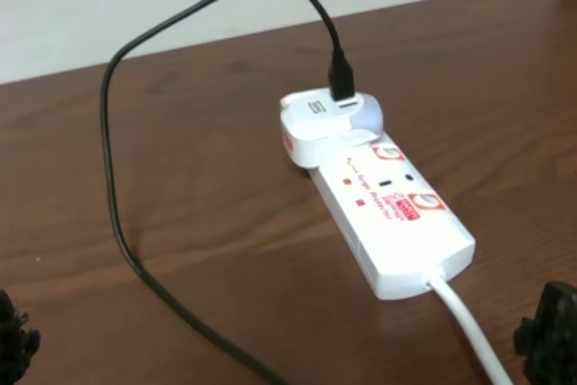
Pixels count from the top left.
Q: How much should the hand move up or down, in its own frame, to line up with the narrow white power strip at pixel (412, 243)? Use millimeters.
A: down by 93 mm
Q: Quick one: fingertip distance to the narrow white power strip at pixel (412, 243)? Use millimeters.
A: 204 mm
